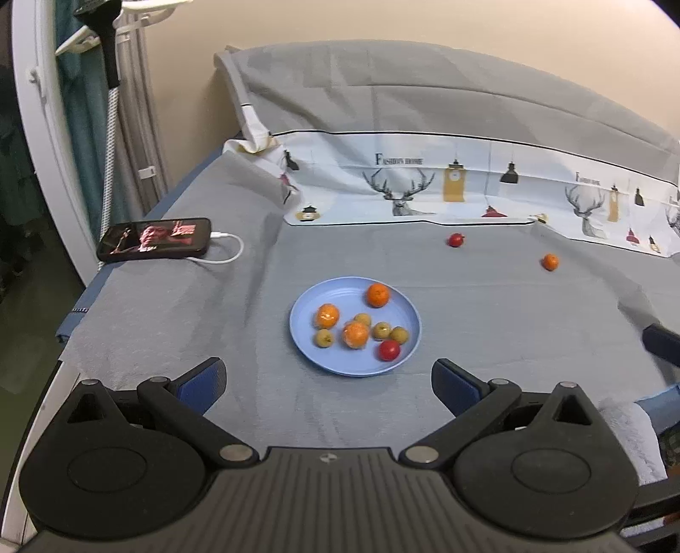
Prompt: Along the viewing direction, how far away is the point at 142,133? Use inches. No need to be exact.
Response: 29 inches

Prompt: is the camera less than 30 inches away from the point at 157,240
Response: yes

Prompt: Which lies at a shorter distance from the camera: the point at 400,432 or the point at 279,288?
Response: the point at 400,432

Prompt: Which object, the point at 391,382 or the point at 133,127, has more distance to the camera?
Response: the point at 133,127

